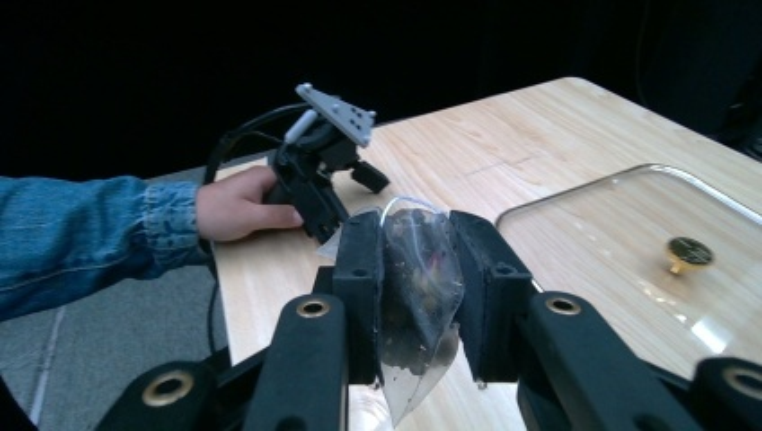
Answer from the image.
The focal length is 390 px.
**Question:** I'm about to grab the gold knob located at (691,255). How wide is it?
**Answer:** 33 mm

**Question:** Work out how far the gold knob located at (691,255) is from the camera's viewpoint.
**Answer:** 316 mm

